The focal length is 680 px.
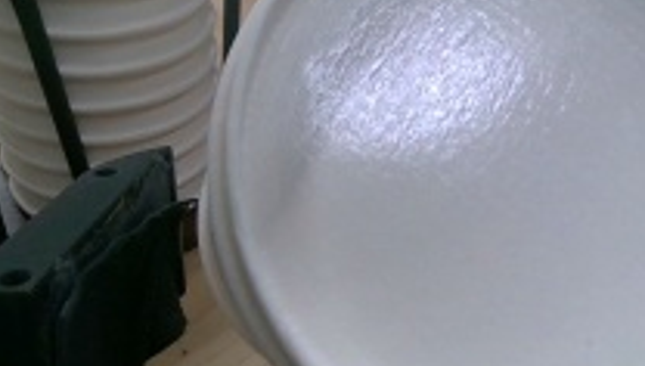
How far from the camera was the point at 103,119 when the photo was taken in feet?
0.783

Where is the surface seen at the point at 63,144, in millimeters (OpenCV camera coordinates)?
(-87, -13, 235)

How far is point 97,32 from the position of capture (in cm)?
21.6

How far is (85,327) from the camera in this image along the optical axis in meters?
0.073

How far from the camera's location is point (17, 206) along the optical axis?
0.287 metres

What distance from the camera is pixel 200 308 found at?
0.857 ft

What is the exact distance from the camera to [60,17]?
0.212 metres

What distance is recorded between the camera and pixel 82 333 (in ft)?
0.239

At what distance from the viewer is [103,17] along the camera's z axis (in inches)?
8.47

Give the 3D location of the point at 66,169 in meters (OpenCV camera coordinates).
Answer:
(-0.091, -0.005, 0.250)

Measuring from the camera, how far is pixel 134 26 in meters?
0.221
